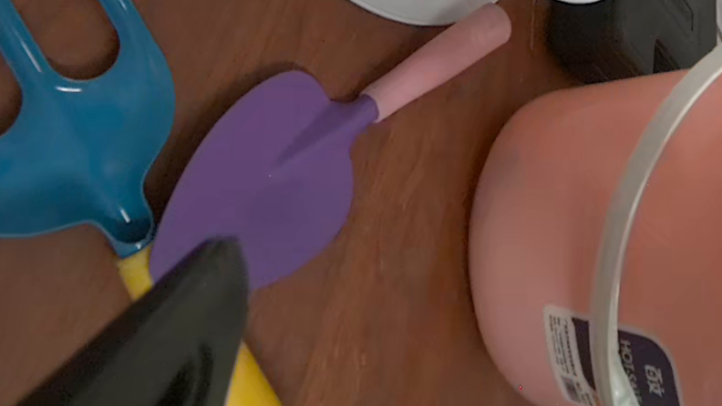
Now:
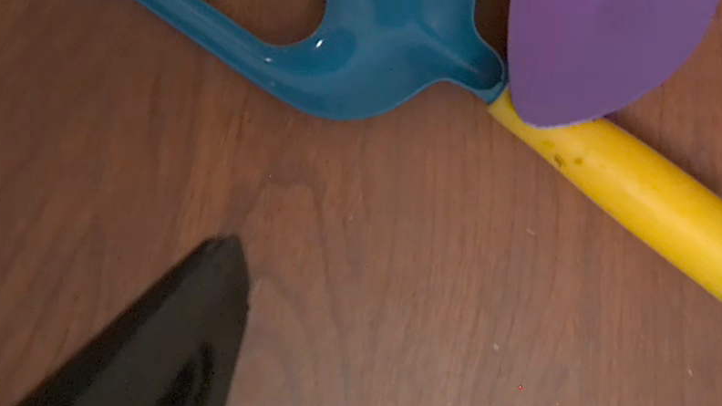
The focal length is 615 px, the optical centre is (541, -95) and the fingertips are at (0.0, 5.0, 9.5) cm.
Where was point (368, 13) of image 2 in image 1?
[51, 140]
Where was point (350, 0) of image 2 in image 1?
[41, 123]
